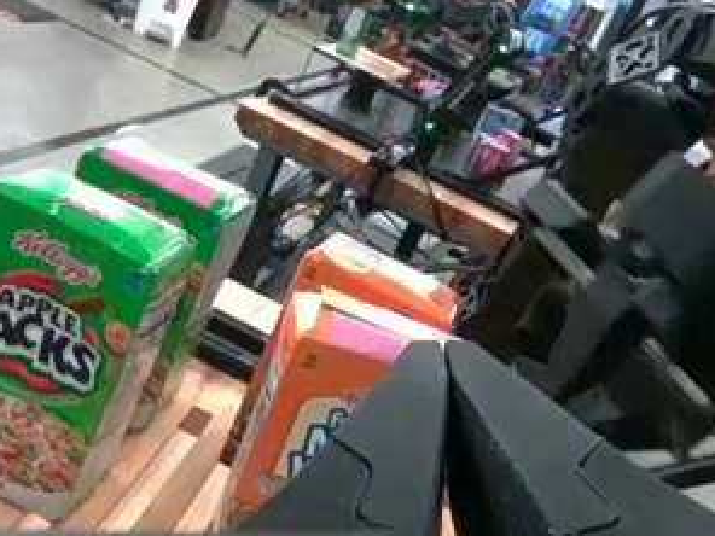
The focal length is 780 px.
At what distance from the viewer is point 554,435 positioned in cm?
7.5

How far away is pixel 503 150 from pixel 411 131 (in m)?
0.222

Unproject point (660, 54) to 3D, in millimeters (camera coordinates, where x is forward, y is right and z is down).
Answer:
(495, 196, -138)

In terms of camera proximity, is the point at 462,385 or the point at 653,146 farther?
the point at 653,146

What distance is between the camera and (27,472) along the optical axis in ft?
1.015

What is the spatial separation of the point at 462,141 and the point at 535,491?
1872 mm

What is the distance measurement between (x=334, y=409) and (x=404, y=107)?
174.4 centimetres

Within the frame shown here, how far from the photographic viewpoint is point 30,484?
0.311 m

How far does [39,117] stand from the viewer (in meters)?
3.433

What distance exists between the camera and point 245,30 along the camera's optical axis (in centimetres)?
546.6

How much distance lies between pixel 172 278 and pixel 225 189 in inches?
2.99

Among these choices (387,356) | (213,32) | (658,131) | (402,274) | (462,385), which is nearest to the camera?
(462,385)

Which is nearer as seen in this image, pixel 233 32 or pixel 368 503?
pixel 368 503

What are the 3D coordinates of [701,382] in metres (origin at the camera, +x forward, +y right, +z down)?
(0.303, 0.135, 0.045)

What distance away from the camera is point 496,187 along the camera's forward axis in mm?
1768

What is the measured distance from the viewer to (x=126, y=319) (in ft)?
0.942

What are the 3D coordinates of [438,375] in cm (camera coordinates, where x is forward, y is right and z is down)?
(9.2, 1.0, 1.3)

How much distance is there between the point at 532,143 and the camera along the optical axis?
77.03 inches

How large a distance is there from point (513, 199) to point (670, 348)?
1452mm

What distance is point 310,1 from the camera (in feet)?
17.300

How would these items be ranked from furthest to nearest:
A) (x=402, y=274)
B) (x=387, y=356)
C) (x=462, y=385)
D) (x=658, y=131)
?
(x=658, y=131) → (x=402, y=274) → (x=387, y=356) → (x=462, y=385)

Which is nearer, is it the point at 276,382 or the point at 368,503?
the point at 368,503

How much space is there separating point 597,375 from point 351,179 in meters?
1.462
